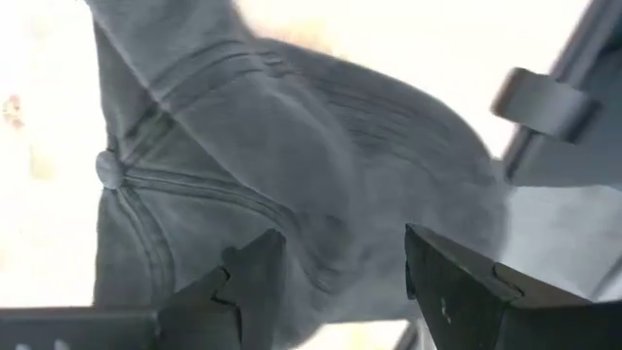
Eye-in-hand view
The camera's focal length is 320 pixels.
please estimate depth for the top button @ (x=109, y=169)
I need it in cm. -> The camera sees the top button @ (x=109, y=169) at a depth of 14.8 centimeters.
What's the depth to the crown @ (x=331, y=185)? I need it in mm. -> Seen from the camera, the crown @ (x=331, y=185) lies at a depth of 157 millimeters.
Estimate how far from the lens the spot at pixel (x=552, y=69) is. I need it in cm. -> From the viewpoint of this photo, the spot at pixel (x=552, y=69) is 16.2 centimeters away.
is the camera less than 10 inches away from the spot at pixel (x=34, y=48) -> Yes.
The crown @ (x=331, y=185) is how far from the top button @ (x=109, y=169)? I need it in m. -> The distance separating the top button @ (x=109, y=169) and the crown @ (x=331, y=185) is roughly 0.105 meters.
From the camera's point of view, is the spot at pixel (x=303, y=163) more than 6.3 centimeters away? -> Yes.
